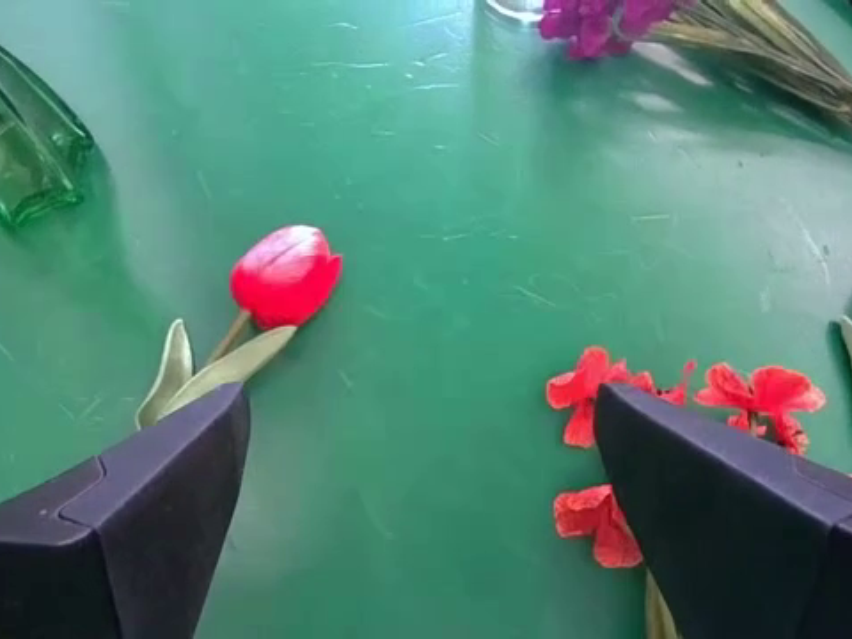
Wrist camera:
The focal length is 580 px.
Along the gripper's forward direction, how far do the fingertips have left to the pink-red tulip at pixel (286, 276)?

11.4 centimetres.

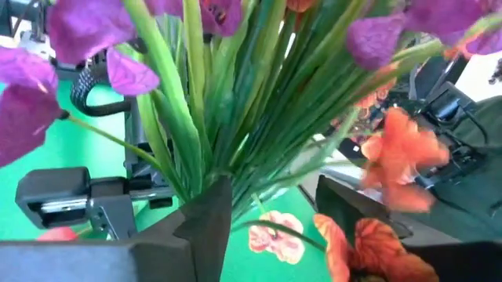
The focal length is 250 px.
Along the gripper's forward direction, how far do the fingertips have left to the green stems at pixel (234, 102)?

0.6 centimetres.

